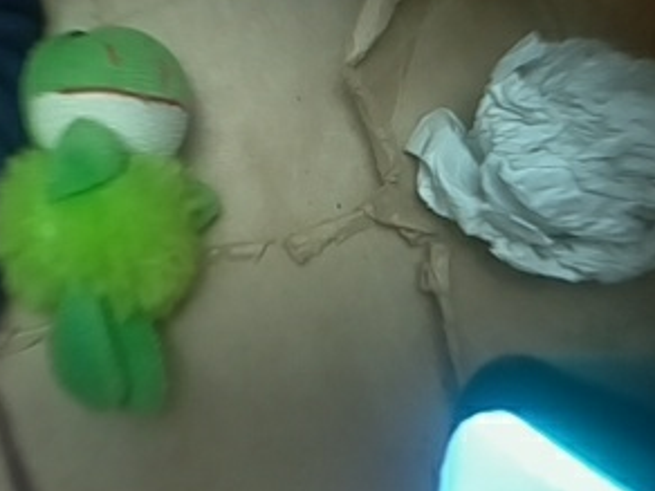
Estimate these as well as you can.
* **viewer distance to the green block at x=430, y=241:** green block not found
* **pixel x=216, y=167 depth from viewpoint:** 165mm
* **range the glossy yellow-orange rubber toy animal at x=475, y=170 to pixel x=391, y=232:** not in frame
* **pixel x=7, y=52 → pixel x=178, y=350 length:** 75mm
